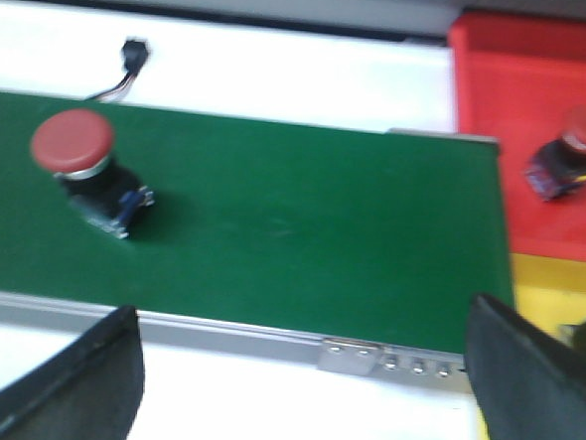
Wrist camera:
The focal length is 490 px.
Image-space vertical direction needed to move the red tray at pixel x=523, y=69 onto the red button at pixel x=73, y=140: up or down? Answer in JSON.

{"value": "down"}

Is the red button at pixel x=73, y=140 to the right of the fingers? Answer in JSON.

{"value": false}

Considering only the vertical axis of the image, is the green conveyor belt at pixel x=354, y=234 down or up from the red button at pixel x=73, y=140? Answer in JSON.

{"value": "down"}

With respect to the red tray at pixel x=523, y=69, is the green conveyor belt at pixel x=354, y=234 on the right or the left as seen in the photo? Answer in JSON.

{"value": "left"}

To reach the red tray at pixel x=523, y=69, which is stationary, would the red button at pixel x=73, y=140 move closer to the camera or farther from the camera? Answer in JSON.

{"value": "farther"}

